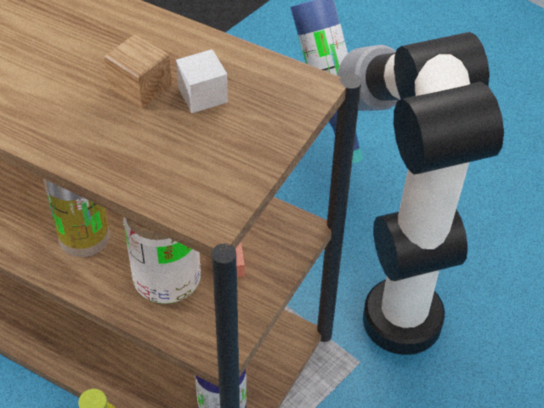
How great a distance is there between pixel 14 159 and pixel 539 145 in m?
0.905

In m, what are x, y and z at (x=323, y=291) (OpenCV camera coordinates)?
(0.063, 0.106, 1.210)

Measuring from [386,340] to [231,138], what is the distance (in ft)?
1.560

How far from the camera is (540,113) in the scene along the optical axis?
1.569 m

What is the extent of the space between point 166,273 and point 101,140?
17.1cm

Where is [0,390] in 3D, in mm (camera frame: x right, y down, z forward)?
(-344, 236, 1244)

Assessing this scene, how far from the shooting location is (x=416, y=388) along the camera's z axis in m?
1.257

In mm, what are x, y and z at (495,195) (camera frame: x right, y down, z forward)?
(328, -12, 1460)

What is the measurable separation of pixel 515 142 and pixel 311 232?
0.547m

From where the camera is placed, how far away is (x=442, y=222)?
110.4cm

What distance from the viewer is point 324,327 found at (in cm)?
126.9

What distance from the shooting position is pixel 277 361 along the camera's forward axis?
1.257 metres

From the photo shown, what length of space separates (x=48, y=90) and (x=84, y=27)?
3.69 inches

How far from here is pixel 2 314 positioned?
1295 mm

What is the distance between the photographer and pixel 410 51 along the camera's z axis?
1142 millimetres

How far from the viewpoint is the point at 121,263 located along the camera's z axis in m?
1.079

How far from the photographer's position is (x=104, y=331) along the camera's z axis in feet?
4.205
